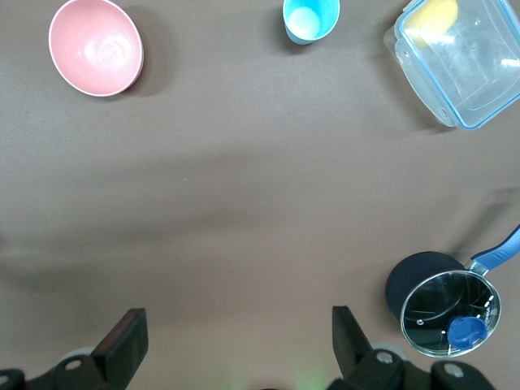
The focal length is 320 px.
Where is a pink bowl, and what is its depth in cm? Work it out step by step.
Pixel: (97, 48)
Edge pixels: (49, 48), (143, 48)
Size in pixels = 143 - 49 = 94 px
True size: about 13.4 cm
Distance from the camera = focal length * true size / size in pixels = 320 * 13.4 / 94 = 45.6 cm
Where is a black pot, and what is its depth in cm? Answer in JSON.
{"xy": [430, 301], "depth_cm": 60.6}
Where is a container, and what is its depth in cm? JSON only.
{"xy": [459, 58], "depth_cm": 48.2}
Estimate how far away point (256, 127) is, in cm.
54.1
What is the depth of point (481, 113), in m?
0.47
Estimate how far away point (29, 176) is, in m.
0.56
